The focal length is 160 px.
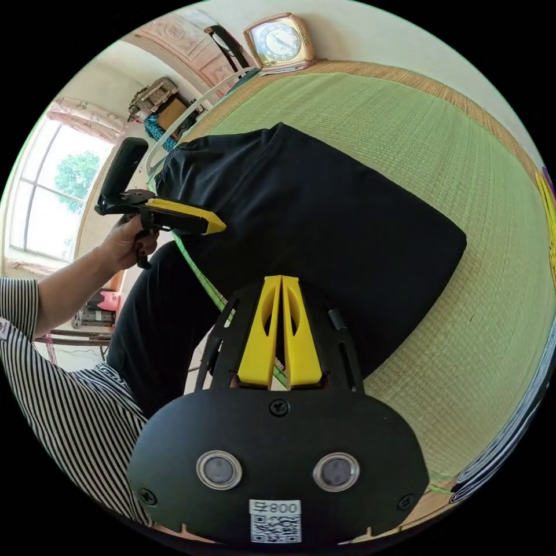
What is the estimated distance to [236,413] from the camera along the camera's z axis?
0.135ft

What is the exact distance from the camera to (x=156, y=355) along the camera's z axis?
9.50 inches

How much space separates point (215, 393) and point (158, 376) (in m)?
0.311

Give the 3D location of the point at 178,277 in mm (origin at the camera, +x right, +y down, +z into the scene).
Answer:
(-204, -7, 292)

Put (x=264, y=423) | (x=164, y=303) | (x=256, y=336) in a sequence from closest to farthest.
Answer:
(x=264, y=423), (x=256, y=336), (x=164, y=303)

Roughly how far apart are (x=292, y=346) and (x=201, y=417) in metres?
0.047

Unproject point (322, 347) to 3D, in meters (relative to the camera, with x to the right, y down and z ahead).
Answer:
(0.020, 0.030, 0.070)

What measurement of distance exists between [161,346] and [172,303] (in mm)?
89

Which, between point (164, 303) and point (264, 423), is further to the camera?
point (164, 303)

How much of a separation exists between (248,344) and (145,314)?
0.309 m

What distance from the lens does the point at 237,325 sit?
79mm

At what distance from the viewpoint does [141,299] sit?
25.4 cm

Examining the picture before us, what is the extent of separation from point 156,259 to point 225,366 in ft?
1.094

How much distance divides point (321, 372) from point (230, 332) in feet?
0.151

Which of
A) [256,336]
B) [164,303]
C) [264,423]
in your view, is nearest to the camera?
[264,423]

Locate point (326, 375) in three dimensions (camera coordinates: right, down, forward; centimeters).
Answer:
(1.9, 3.9, 6.0)

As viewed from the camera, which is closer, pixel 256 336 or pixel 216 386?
pixel 216 386

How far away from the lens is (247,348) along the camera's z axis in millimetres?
70

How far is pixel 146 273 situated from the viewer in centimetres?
27.2

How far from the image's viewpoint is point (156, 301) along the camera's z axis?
0.870ft

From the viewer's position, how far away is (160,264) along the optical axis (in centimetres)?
27.8

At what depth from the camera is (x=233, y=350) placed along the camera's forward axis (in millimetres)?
68
